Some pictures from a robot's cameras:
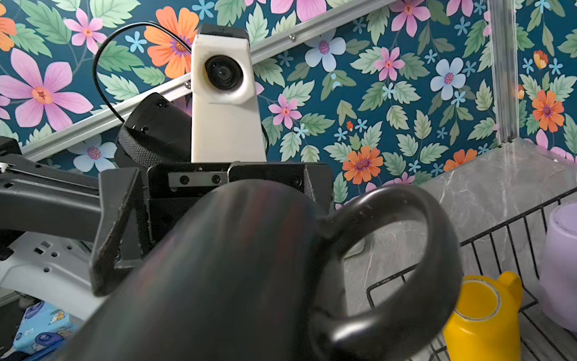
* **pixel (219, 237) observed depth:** 3.4 inches
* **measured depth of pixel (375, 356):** 2.5 inches
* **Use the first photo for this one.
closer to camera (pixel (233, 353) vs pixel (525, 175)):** pixel (233, 353)
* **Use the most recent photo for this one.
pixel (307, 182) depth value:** 8.0 inches
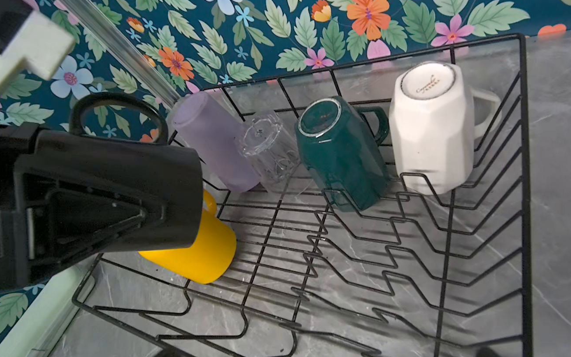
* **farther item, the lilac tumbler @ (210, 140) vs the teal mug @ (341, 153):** the lilac tumbler
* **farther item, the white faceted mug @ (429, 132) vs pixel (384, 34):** pixel (384, 34)
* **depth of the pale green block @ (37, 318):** 21.0 inches
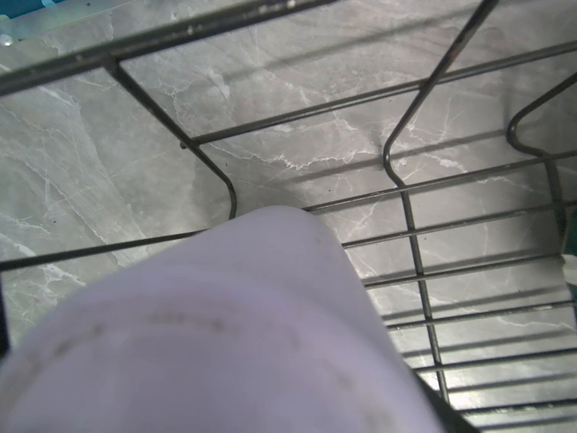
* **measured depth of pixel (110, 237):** 7.0 inches
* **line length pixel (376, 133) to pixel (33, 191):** 10.8 inches
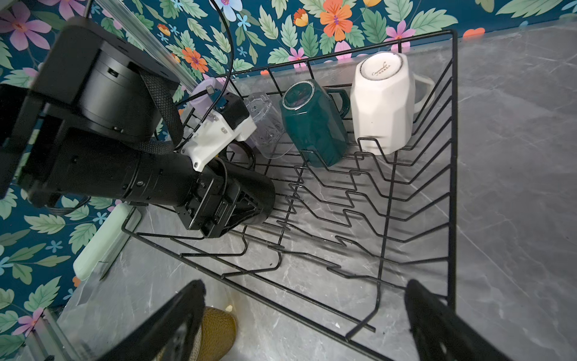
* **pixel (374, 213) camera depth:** 11.7 inches
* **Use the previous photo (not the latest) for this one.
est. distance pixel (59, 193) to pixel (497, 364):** 13.5 inches
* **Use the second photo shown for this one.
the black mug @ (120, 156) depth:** 8.5 inches
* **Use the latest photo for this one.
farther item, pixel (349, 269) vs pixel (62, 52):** pixel (349, 269)
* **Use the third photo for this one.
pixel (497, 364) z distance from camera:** 6.8 inches
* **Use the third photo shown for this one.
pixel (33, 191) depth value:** 7.1 inches
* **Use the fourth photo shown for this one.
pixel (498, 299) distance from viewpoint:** 8.3 inches
